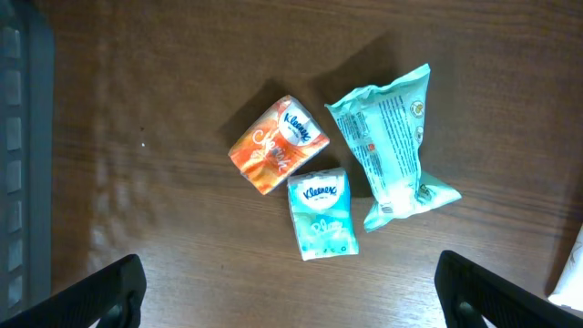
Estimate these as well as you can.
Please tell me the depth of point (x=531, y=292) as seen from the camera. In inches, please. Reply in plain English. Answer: The camera is separated from point (x=531, y=292) by 11.2 in.
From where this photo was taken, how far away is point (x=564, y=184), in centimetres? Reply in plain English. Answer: Looking through the camera, point (x=564, y=184) is about 26.3 cm away.
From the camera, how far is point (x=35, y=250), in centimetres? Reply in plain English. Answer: The z-distance from the camera to point (x=35, y=250) is 29.6 cm.
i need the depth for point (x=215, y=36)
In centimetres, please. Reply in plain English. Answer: From the viewpoint of this photo, point (x=215, y=36) is 26.4 cm away.
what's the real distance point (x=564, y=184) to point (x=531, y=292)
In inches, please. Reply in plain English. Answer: A string stretched from point (x=564, y=184) to point (x=531, y=292) would measure 4.3 in.
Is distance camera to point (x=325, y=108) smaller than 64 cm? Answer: yes
